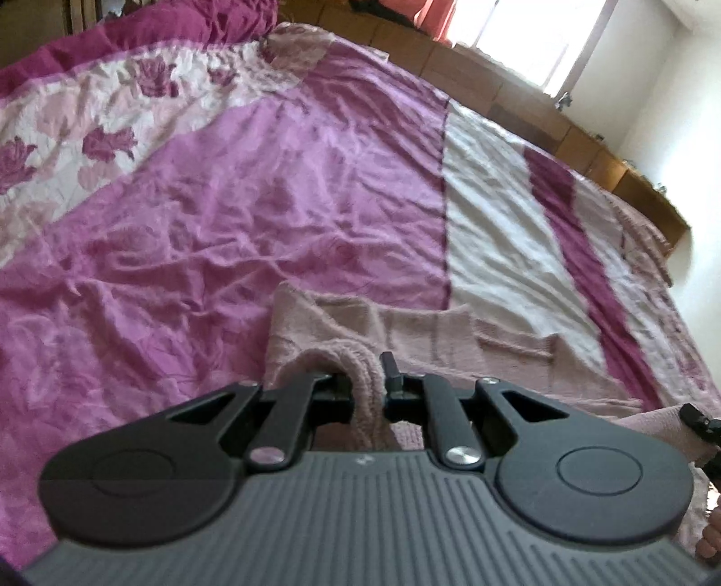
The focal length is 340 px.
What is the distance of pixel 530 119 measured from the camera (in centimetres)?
201.8

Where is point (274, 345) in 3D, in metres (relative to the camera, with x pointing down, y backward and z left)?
(0.048, -0.222, 0.063)

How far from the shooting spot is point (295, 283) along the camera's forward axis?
0.294m

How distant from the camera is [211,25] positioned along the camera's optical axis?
63.8 cm

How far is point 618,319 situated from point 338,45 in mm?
1102

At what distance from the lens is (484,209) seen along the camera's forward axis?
1.884 feet

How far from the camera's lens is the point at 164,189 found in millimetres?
320

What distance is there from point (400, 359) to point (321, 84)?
775 millimetres

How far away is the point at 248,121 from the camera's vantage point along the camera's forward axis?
508mm

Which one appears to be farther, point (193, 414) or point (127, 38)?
point (127, 38)

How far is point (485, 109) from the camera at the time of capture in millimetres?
2016

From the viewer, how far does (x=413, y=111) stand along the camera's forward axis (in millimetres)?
784

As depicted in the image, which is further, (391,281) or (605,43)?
(605,43)

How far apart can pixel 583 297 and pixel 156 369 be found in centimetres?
62.9

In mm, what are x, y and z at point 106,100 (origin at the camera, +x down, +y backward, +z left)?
(-279, -357, 414)

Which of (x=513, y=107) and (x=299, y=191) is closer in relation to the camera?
(x=299, y=191)

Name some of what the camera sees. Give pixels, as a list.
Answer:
- sweater (360, 360)

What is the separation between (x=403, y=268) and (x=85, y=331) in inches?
12.74
